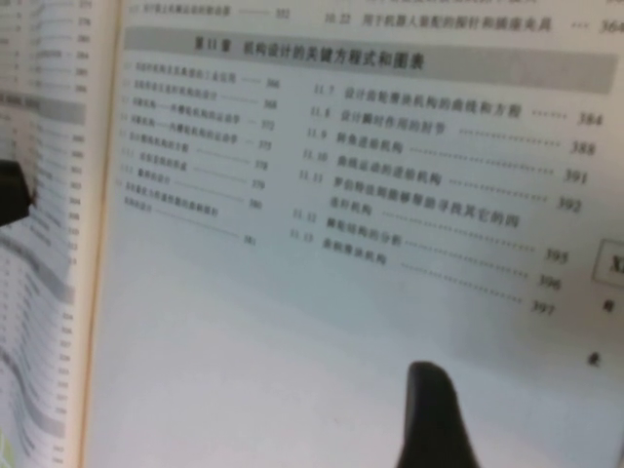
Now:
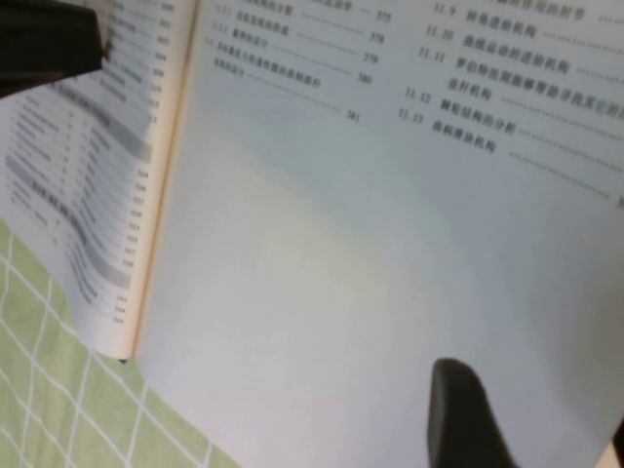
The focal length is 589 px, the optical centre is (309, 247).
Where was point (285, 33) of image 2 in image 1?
[183, 169]
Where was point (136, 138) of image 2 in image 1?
[59, 282]
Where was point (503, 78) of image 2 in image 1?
[379, 193]
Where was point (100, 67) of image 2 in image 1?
[28, 214]
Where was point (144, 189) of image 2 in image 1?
[70, 332]
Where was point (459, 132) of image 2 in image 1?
[349, 247]
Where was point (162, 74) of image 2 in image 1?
[78, 217]
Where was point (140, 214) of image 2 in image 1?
[69, 358]
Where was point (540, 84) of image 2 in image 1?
[416, 196]
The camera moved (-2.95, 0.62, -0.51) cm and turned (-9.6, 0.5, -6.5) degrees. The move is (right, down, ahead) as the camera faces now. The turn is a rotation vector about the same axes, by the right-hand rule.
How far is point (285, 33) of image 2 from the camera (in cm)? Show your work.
In image 1: (183, 169)
Lens distortion: small
Corrected for the turn = (183, 169) rotated by (9.6, -0.5, 6.5) degrees = (188, 50)
Shift in x = 188 − 285 = -97 px
Pixels from centre = 188 − 309 = -121 px
Depth = (focal length × move right − pixels from centre × move ahead) / shift = (589 × (-2.95) − (-121) × (-0.51)) / (-97) = (-1737.55 − 61.71) / (-97) = -1799.26 / (-97) = 18.5 cm
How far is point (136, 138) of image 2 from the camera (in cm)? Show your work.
In image 1: (59, 282)
Lens distortion: small
Corrected for the turn = (59, 282) rotated by (9.6, -0.5, 6.5) degrees = (54, 154)
Shift in x = 54 − 136 = -82 px
Pixels from centre = 54 − 309 = -255 px
Depth = (focal length × move right − pixels from centre × move ahead) / shift = (589 × (-2.95) − (-255) × (-0.51)) / (-82) = (-1737.55 − 130.05) / (-82) = -1867.6 / (-82) = 22.8 cm
